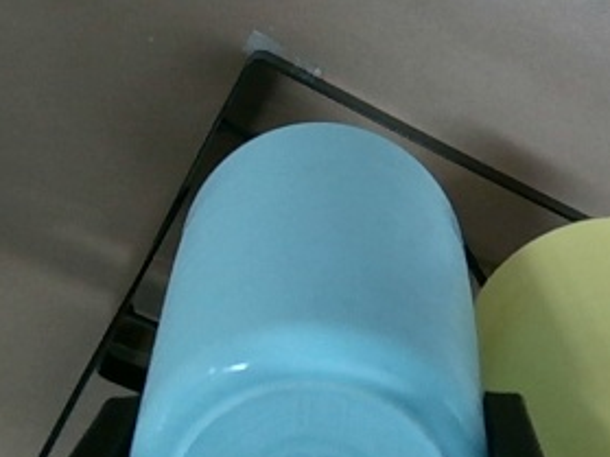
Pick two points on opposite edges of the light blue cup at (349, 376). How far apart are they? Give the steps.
Actual size ≈ 5.5 cm
Opposite edges: (149, 376), (477, 376)
Size in the image = 477 - 149 = 328 px
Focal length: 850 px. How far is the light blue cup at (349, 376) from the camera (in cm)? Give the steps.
Depth = focal length * actual size / size in the image = 850 * 5.5 / 328 = 14.3 cm
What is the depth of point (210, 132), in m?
0.289
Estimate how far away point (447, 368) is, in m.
0.138
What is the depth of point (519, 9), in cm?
28.6
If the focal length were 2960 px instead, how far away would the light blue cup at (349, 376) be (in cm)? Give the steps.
Depth = focal length * actual size / size in the image = 2960 * 5.5 / 328 = 49.6 cm
